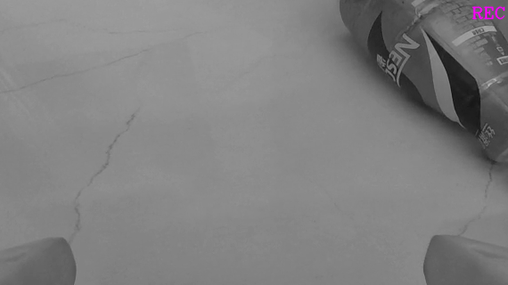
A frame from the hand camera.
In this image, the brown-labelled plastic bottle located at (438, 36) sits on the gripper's right.
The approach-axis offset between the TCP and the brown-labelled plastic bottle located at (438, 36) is 10.9 centimetres.
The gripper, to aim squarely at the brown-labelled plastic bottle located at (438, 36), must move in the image up.
